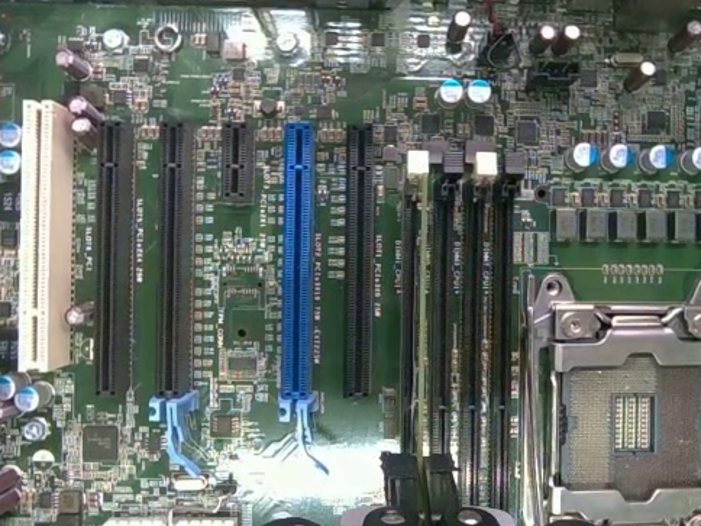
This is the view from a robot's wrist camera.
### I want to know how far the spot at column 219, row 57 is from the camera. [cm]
around 19.8 cm

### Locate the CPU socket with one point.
column 635, row 415

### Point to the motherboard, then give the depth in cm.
column 248, row 297, 19.7 cm

